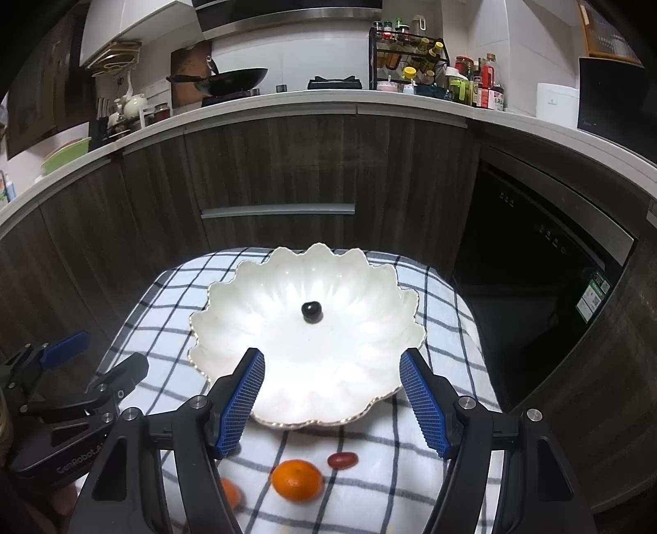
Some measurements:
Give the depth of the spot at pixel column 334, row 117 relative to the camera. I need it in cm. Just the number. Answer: 63.5
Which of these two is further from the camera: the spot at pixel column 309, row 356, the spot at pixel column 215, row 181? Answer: spot at pixel column 215, row 181
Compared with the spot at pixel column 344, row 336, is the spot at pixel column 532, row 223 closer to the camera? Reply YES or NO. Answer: NO.
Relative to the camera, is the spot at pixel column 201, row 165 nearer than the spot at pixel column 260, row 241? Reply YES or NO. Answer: YES.
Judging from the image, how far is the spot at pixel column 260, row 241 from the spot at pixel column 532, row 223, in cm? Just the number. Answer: 87.6
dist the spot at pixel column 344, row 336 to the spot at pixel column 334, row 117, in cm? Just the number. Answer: 63.7
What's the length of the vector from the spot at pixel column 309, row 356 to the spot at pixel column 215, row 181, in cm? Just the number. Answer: 74.7
